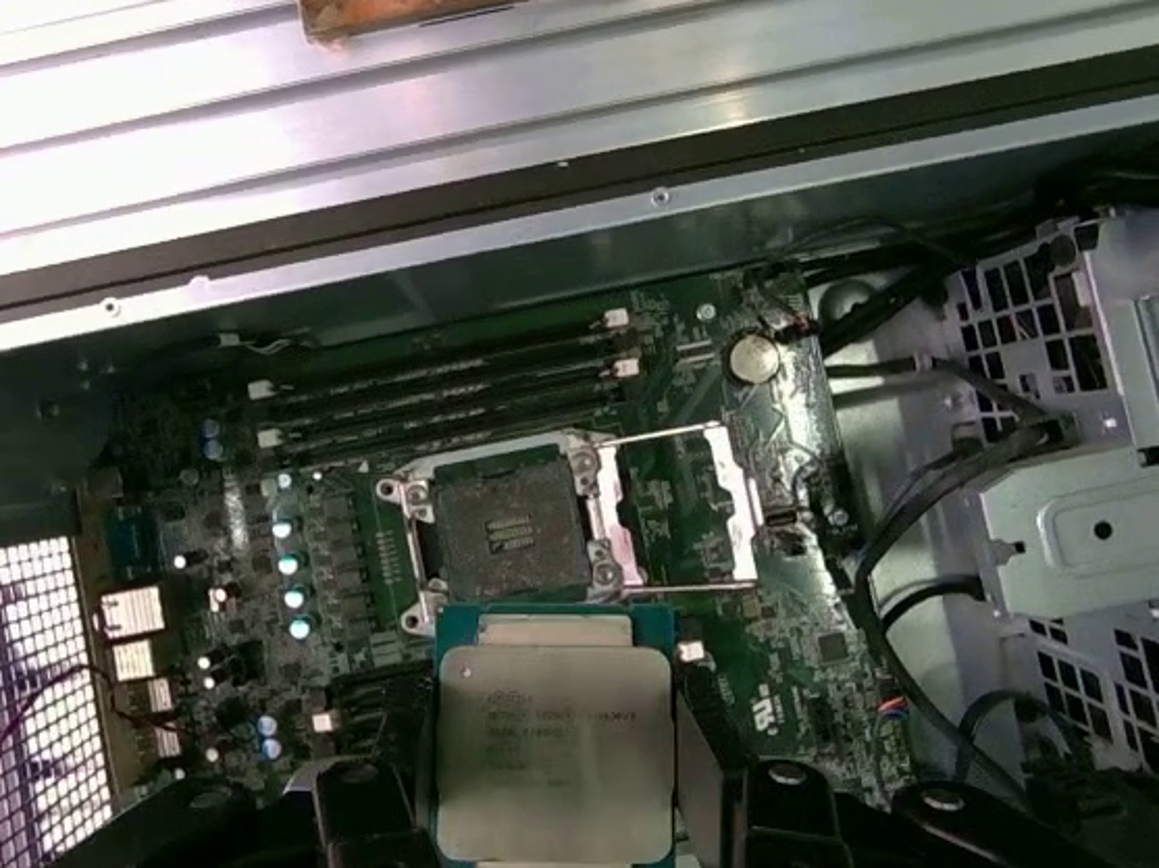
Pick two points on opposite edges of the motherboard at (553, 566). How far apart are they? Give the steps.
Real size ≈ 30.6 cm
Edges: (96, 624), (858, 529)
Size in the image = √((858 − 96)² + (624 − 529)²) = 768 px
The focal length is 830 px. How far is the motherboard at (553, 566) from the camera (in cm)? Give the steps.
Depth = focal length × real size / size in the image = 830 × 30.6 / 768 = 33.1 cm
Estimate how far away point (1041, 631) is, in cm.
33.6
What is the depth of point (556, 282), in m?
0.316
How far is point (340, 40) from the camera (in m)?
0.378
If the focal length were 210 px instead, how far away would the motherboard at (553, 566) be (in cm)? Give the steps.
Depth = focal length × real size / size in the image = 210 × 30.6 / 768 = 8.4 cm
